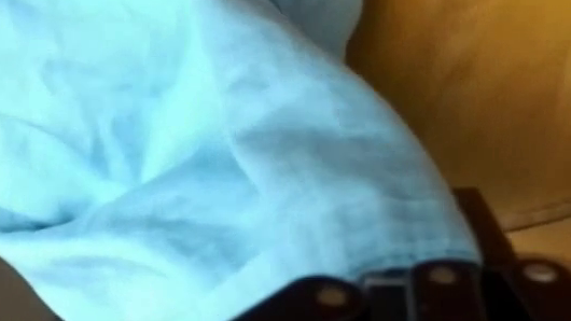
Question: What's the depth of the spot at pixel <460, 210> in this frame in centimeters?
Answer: 15.3 centimetres

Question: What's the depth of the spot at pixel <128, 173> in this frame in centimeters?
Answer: 21.4 centimetres

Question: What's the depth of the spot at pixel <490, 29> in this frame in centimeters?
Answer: 38.3 centimetres

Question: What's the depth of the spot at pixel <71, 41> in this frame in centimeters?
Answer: 22.0 centimetres

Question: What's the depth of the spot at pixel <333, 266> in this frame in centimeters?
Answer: 14.5 centimetres

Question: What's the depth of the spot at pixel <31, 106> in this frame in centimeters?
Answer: 22.1 centimetres

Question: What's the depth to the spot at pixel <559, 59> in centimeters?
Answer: 35.4 centimetres

